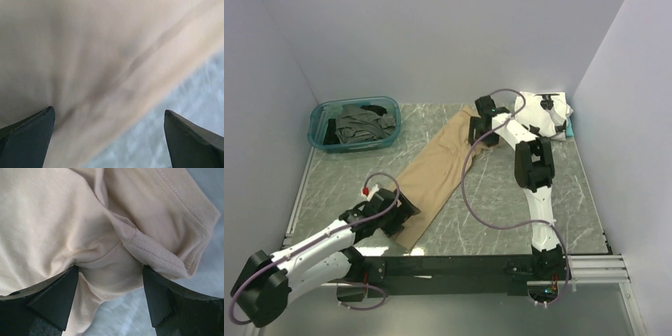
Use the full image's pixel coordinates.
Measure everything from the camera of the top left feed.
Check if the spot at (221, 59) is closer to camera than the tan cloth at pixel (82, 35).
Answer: Nope
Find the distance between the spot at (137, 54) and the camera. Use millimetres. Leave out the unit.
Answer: 181
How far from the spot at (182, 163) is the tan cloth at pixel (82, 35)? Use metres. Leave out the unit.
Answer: 0.11
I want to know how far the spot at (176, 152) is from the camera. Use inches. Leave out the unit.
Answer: 4
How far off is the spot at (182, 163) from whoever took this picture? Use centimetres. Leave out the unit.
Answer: 10
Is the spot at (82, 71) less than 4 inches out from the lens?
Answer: Nope
